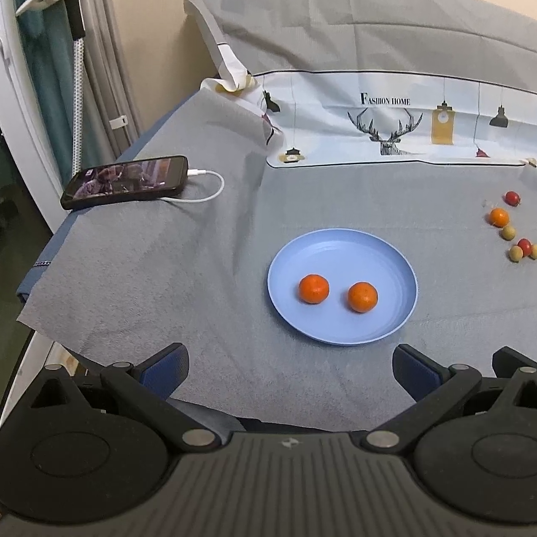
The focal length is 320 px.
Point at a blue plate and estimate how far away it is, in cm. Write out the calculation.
Position in the image: (344, 256)
Opposite edges: (268, 287), (417, 287)
Apparent span = 417 - 268 = 149 px
Physical span ≈ 19.7 cm
Depth = focal length · physical span / apparent span = 320 · 19.7 / 149 = 42.3 cm
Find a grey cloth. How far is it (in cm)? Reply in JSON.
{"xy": [141, 276], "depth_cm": 26.8}
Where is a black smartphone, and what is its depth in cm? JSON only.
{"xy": [138, 179], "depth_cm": 32.8}
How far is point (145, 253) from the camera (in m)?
0.281
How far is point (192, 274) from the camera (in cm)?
32.6
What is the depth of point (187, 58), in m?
0.771
